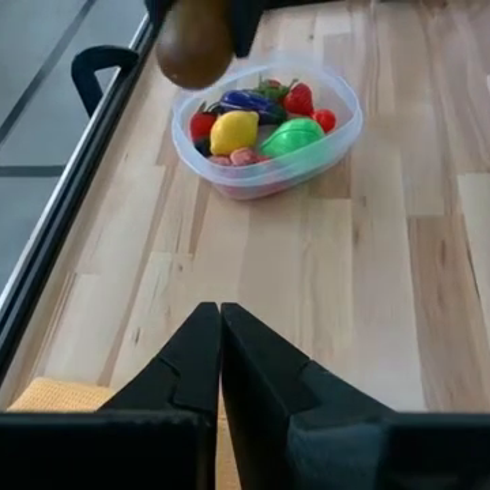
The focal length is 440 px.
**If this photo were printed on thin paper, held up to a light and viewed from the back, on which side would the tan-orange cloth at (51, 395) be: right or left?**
right

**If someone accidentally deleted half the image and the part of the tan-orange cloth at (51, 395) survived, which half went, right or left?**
right

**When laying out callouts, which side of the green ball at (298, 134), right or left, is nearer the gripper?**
left

